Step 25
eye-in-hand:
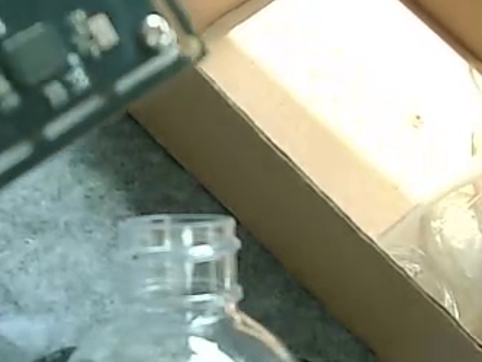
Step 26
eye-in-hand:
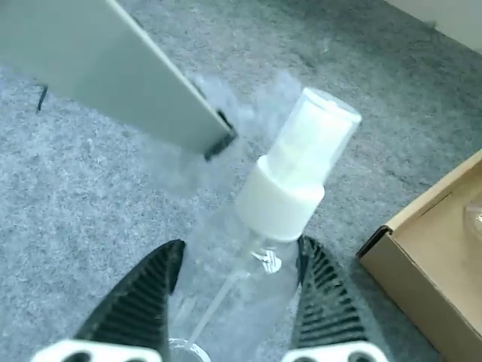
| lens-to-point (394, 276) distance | 7.2 inches |
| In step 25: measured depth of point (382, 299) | 7.1 inches |
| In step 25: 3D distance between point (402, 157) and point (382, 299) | 3.2 inches |
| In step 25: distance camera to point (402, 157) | 9.7 inches |
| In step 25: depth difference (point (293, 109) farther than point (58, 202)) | 2.1 inches |
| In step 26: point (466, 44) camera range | 14.7 inches |
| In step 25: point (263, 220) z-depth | 7.7 inches |
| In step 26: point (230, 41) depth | 13.1 inches |
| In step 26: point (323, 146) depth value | 3.7 inches |
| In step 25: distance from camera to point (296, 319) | 7.7 inches |
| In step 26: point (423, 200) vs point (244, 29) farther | point (244, 29) |
